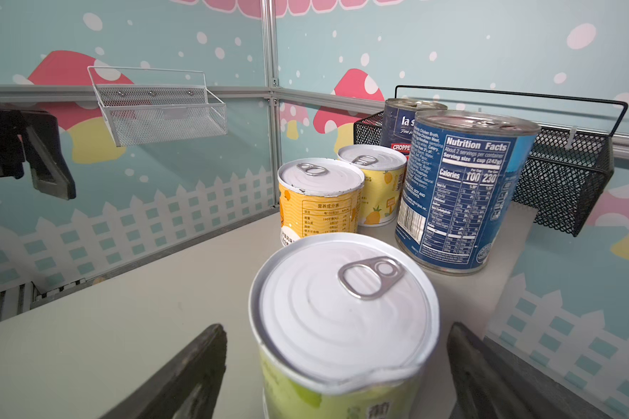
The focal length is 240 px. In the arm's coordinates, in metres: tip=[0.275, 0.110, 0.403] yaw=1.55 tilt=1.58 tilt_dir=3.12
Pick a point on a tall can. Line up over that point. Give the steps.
Tall can: at (469, 148)
Going straight down, the gripper lands at: (333, 341)
Error right in the image ≈ 0.084 m
Error up in the image ≈ 0.091 m
Image right, in the arm's axes = (cos(yaw), sin(yaw)) = (cos(1.55), sin(1.55)) = (0.021, 1.000)
Image up, in the arm's axes = (-sin(yaw), cos(yaw)) = (-1.000, 0.021)
Move = error right × image right + error up × image up = 0.084 × (0.021, 1.000) + 0.091 × (-1.000, 0.021) = (-0.089, 0.086) m
New position = tip + move = (0.275, 0.110) + (-0.089, 0.086) = (0.186, 0.196) m
Length of the move = √((-0.089)² + 0.086²) = 0.124 m
Lined up to begin with (within 0.02 m)? 0.124 ≥ 0.02, so no
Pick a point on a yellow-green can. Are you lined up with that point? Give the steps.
Yellow-green can: at (381, 162)
Going straight down, the gripper lands at: (333, 341)
Error right in the image ≈ 0.048 m
Error up in the image ≈ 0.176 m
Image right, in the arm's axes = (cos(yaw), sin(yaw)) = (cos(1.55), sin(1.55)) = (0.021, 1.000)
Image up, in the arm's axes = (-sin(yaw), cos(yaw)) = (-1.000, 0.021)
Move = error right × image right + error up × image up = 0.048 × (0.021, 1.000) + 0.176 × (-1.000, 0.021) = (-0.175, 0.052) m
New position = tip + move = (0.275, 0.110) + (-0.175, 0.052) = (0.100, 0.162) m
Length of the move = √((-0.175)² + 0.052²) = 0.183 m
Lined up (within 0.02 m)? 0.183 ≥ 0.02, so no
